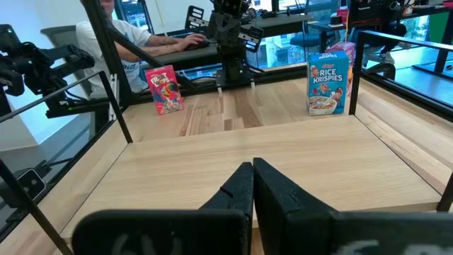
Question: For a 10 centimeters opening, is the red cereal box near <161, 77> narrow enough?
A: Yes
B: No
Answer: A

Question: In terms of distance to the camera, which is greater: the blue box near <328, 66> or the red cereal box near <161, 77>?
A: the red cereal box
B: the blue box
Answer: A

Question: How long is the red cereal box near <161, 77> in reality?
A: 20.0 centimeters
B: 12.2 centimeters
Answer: B

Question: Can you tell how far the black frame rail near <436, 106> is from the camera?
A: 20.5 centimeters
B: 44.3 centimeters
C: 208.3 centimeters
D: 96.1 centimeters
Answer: B

